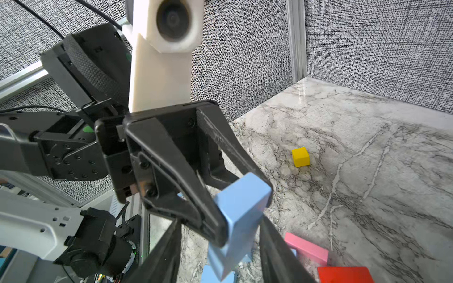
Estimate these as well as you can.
- Please say distance from gripper finger tip until the light-blue oblong brick at (244, 205). Use meters.
- 0.026 m.
